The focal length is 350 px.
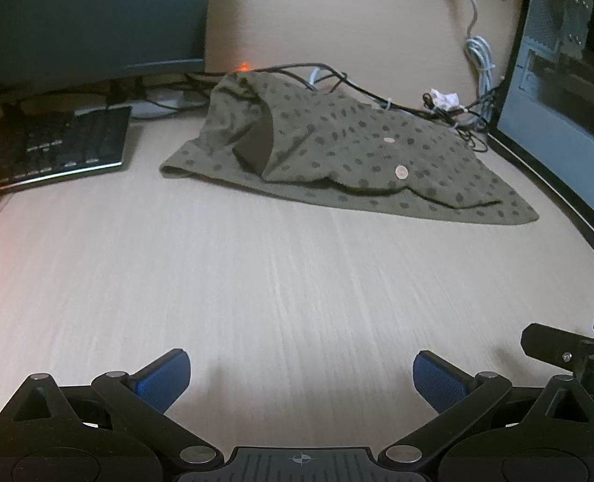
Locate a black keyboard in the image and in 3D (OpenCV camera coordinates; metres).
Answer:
[61, 146], at (-0.282, -0.120, 0.340)

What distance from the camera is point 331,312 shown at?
0.221 m

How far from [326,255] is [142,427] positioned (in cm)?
21.1

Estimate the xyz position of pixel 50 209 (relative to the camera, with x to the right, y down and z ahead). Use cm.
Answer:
(-25.3, -3.8, 29.4)

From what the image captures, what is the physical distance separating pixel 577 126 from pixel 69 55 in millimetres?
697

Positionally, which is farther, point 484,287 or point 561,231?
point 561,231

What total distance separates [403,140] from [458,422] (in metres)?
0.388

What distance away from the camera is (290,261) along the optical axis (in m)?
0.256

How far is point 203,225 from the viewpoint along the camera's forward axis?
284 mm

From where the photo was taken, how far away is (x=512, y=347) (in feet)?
0.676

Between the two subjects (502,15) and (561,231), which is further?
(502,15)

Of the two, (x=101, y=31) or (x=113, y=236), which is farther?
(x=101, y=31)

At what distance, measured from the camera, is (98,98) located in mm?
463

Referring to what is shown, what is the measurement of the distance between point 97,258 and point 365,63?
0.504m

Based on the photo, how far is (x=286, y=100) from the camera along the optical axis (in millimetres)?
382

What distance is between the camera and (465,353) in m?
0.201

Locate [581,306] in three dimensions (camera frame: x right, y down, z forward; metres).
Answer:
(0.273, 0.056, 0.247)

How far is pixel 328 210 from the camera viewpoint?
31.4cm
